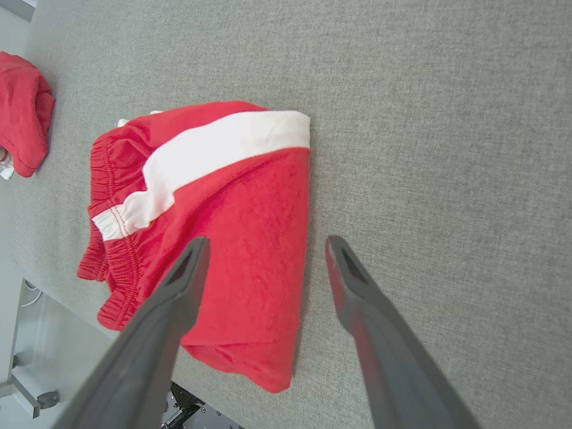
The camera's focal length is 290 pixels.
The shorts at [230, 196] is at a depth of 162 mm.
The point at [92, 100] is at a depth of 281 mm.
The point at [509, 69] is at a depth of 133 mm.
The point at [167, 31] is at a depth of 238 mm.
